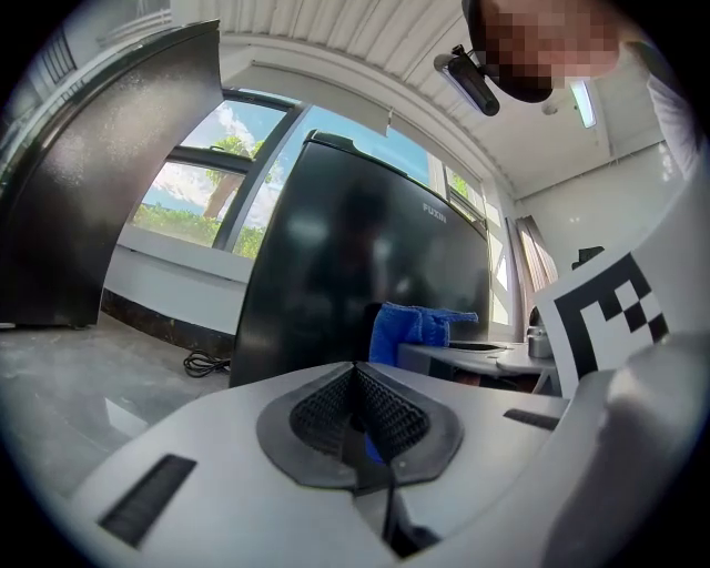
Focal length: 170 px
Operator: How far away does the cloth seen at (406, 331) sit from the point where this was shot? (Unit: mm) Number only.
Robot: 148
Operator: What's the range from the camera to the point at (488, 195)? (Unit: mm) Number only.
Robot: 1957
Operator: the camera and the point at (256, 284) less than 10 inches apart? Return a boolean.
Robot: true
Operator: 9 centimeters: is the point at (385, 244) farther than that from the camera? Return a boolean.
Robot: true
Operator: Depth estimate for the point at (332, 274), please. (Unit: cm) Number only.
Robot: 16.7
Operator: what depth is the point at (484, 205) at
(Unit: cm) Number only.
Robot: 200.8
